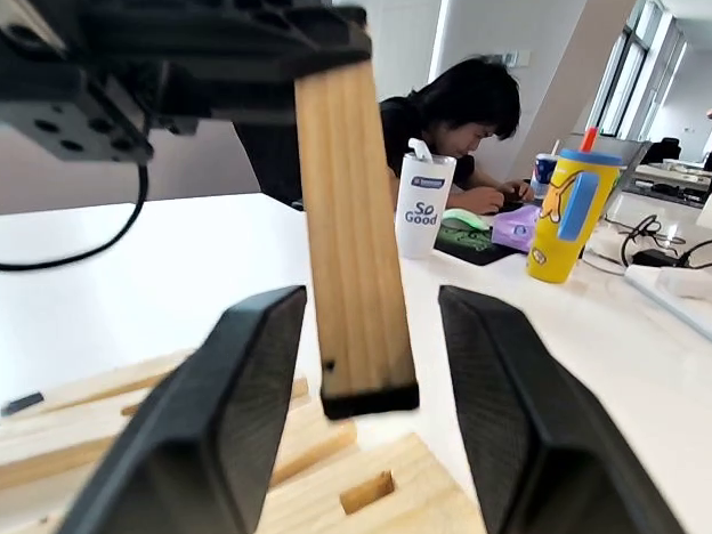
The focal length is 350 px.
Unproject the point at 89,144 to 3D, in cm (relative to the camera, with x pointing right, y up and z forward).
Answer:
(-8.7, 4.0, 11.7)

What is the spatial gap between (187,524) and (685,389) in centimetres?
47.6

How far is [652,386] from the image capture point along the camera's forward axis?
345 millimetres

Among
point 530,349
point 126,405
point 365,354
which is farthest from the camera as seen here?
point 126,405

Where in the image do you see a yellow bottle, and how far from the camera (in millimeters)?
(565, 212), 517 millimeters

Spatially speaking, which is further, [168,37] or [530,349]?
[168,37]

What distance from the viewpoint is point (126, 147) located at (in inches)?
4.84

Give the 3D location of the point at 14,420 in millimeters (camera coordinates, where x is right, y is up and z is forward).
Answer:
(-217, -97, 216)

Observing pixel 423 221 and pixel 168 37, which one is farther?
pixel 423 221

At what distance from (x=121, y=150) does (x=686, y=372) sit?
537 millimetres

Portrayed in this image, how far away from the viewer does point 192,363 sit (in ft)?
0.202

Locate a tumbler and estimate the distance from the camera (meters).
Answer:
(426, 204), 0.560 meters

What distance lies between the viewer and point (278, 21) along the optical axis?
114mm

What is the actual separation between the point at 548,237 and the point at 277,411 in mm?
579

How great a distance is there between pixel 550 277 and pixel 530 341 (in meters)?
0.577

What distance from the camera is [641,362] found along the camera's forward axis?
1.252 feet

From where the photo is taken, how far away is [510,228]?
0.690 m

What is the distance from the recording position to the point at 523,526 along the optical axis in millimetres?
58

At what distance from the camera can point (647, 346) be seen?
415 mm
